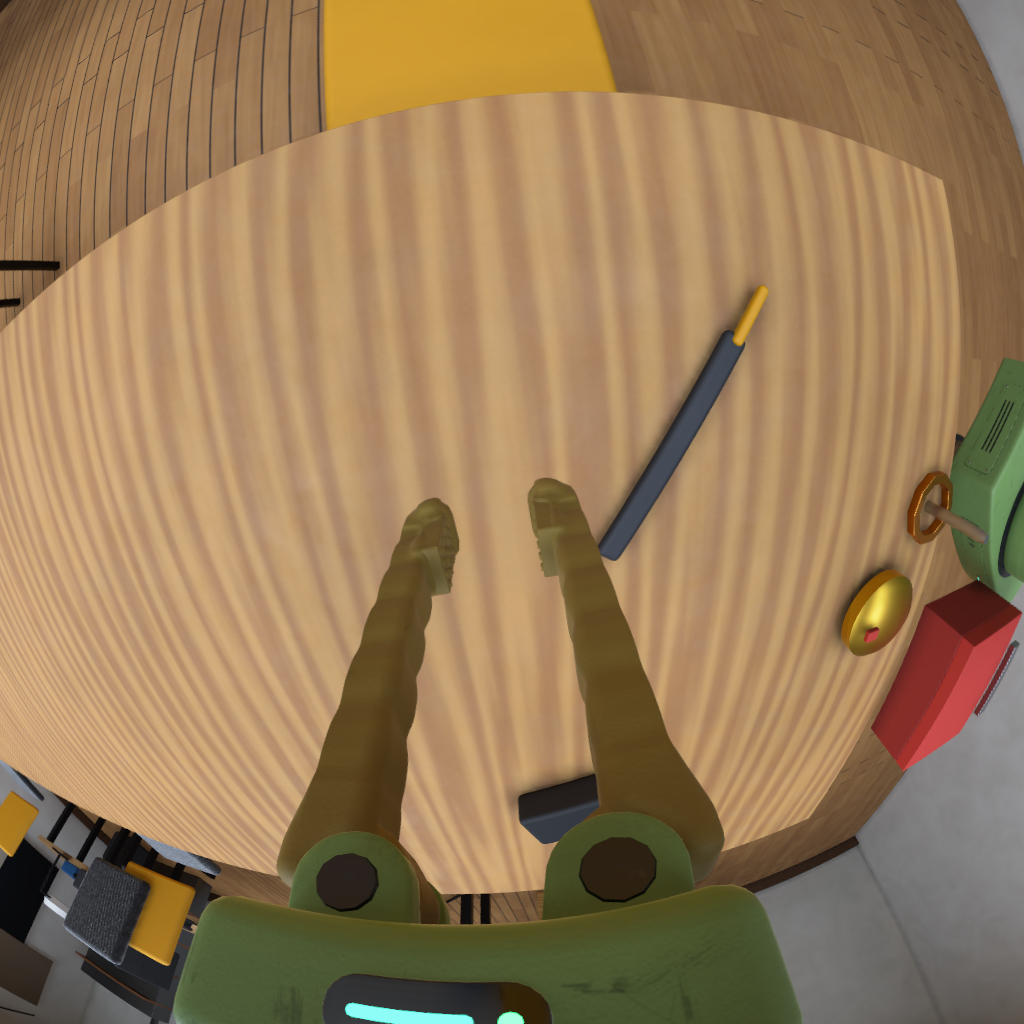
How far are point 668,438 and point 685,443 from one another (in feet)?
0.049

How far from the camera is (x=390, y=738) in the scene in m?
0.071

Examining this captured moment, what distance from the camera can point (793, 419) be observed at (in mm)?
336

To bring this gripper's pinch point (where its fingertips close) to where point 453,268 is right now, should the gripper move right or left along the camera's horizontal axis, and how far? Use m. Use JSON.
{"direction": "left", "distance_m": 0.036}

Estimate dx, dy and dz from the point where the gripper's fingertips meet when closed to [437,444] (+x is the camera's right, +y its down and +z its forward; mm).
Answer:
(-51, -56, 163)

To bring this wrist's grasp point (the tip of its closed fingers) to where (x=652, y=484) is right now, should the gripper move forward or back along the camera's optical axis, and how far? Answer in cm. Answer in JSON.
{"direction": "forward", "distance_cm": 16.7}

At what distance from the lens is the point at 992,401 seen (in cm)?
36.2

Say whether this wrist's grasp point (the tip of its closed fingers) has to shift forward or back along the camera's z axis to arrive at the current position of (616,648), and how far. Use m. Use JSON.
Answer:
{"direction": "back", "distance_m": 0.092}

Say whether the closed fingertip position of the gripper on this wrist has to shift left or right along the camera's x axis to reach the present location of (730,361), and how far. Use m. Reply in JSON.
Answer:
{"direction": "right", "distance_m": 0.182}

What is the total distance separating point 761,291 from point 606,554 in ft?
0.845

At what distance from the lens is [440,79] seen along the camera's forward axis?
1.318 feet

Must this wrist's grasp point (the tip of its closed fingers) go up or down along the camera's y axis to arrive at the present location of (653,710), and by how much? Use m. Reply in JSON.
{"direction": "down", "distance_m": 0.029}

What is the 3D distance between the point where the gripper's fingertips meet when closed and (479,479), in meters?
0.178

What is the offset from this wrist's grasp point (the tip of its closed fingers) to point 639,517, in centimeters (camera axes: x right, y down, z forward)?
(11.3, 0.1, 17.7)

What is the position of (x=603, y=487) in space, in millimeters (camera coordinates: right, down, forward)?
(75, -20, 354)

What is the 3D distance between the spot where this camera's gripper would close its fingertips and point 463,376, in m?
0.181

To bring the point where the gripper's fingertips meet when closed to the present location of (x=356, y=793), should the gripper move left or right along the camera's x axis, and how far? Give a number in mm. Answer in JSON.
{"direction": "left", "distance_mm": 17}

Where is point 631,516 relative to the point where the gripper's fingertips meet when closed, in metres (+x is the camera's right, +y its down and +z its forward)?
(0.106, 0.000, 0.176)

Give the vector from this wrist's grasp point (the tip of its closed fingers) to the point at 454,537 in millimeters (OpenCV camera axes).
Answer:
(-15, 7, -4)
